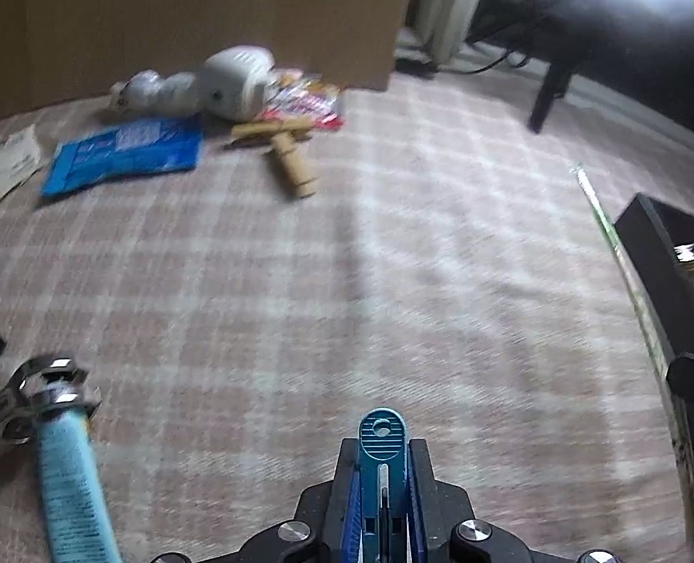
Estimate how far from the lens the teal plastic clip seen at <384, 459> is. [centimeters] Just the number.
9.6
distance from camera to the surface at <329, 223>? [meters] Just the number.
0.240
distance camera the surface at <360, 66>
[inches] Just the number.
13.3
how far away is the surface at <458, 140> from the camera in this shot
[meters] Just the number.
0.318
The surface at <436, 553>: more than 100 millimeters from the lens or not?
no
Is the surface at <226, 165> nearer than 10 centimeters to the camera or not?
no
